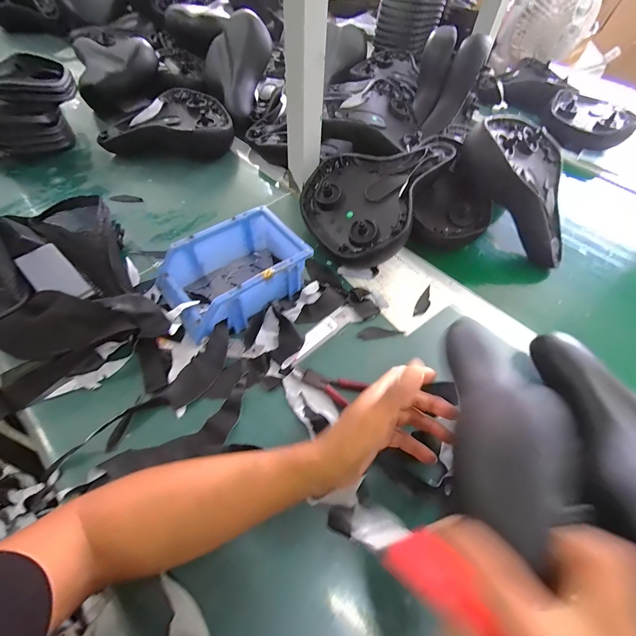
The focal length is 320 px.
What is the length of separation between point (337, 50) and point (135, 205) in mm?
709

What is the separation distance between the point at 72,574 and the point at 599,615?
0.988 ft

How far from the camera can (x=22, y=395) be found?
1.193 feet

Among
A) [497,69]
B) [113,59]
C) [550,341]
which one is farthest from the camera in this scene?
[497,69]

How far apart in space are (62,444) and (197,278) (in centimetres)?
25.2

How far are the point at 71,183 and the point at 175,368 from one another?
503 mm

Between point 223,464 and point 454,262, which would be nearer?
point 223,464

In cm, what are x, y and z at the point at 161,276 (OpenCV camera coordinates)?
(-20.7, -5.5, 43.0)

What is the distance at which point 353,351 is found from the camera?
1.421ft

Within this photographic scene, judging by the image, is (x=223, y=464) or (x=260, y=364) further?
(x=260, y=364)

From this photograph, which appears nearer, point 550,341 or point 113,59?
point 550,341

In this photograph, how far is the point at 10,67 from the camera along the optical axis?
2.139 feet

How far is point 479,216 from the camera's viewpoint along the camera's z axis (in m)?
0.53

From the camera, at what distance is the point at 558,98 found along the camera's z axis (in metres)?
0.79

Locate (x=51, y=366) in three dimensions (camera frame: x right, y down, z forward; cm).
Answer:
(-30.5, 5.5, 37.0)

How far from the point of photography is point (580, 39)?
1.57 meters

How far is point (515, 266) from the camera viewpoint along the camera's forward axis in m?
0.57

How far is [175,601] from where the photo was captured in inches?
10.83

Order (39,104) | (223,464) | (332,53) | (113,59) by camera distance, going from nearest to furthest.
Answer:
(223,464), (39,104), (113,59), (332,53)

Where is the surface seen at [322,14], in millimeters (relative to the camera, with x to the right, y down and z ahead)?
(6, -387, 413)

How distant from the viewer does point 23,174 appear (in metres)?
0.63

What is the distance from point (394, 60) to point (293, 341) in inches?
37.04

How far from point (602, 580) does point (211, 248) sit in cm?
46.2
